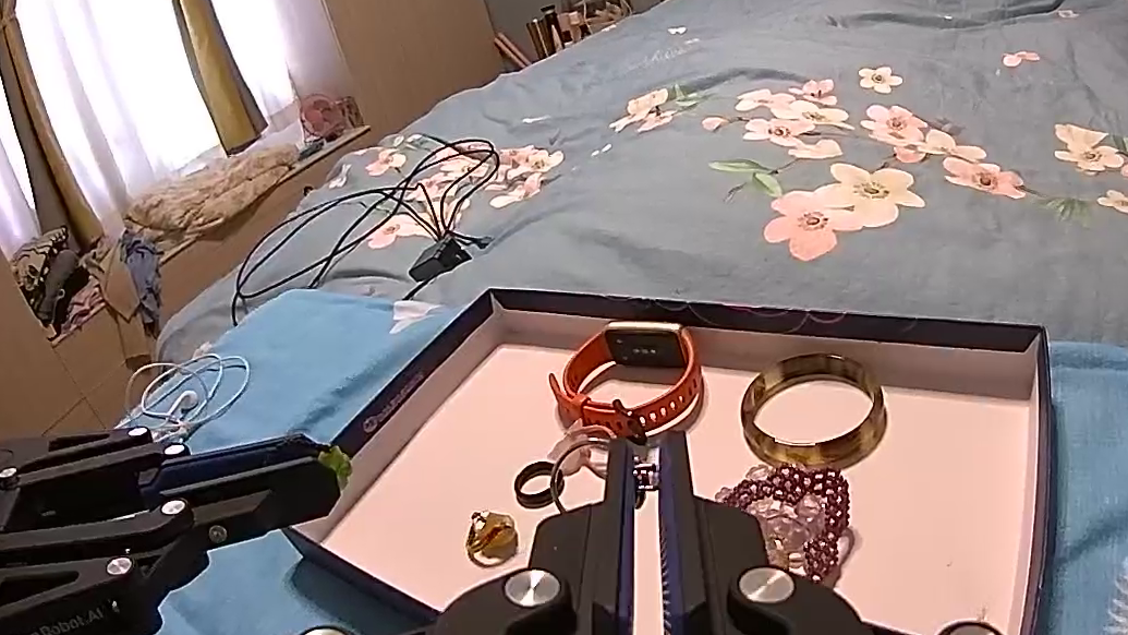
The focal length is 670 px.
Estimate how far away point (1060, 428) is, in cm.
23.2
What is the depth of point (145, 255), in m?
1.73
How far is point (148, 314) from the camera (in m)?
1.72
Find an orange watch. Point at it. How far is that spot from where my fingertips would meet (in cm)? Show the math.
Where the fingertips would meet: at (645, 479), depth ≈ 12.9 cm
Orange watch: at (627, 344), depth ≈ 33.5 cm
Ahead = object depth - fingertip depth = 33.5 - 12.9 = 20.6 cm
Right of the fingertips ≈ -0.8 cm
Down from the fingertips ≈ -1.2 cm
Total distance = √(ahead² + right² + down²) = √(20.6² + (-0.8)² + (-1.2)²) = 20.7 cm
